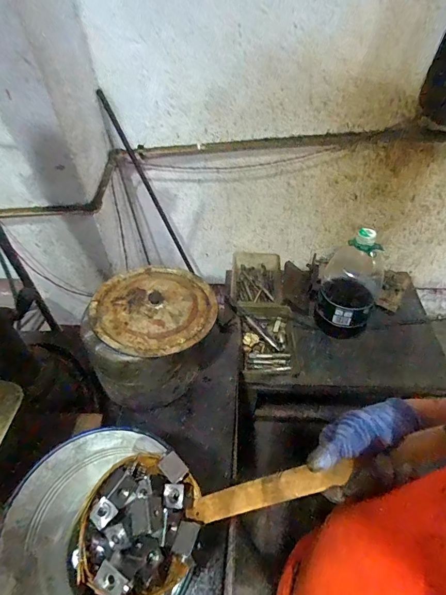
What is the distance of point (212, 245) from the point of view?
4.718 feet

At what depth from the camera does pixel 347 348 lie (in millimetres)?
1155

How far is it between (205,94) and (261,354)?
788 mm

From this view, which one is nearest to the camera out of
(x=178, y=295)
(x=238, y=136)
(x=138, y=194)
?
(x=178, y=295)

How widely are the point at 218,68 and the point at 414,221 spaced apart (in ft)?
2.96

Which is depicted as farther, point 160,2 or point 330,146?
point 330,146

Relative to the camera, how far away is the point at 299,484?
0.37m

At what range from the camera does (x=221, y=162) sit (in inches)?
45.73

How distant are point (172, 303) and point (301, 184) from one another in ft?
2.47

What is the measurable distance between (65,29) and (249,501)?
1083 millimetres

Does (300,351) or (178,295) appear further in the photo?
(300,351)

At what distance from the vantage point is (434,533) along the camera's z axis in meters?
0.22

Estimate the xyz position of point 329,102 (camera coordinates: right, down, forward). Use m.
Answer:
(0.306, -0.562, 0.993)

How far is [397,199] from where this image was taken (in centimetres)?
125.5

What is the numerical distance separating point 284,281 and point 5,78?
964 millimetres

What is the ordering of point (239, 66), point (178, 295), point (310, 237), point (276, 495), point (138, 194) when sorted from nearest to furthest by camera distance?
point (276, 495) < point (178, 295) < point (239, 66) < point (138, 194) < point (310, 237)

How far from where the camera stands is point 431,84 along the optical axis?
2.816ft

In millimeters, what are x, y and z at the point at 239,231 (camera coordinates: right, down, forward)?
(66, -266, 1390)

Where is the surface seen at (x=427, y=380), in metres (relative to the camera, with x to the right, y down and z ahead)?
(0.659, 0.267, 1.110)

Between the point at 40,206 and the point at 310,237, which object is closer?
the point at 40,206

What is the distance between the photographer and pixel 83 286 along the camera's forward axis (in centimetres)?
126.4

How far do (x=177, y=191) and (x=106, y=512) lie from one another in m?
1.07

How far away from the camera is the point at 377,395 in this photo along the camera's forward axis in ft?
3.54
